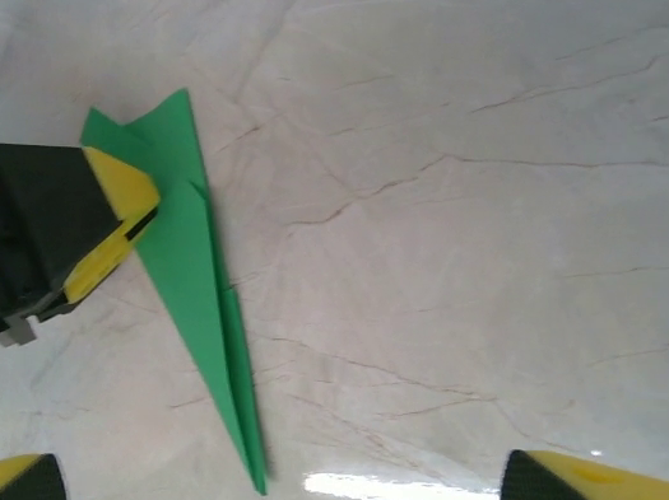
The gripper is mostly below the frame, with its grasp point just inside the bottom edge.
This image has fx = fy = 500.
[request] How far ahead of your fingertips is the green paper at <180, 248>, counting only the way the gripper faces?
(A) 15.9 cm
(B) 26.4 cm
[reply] A
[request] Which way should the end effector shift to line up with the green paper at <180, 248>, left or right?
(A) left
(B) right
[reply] A
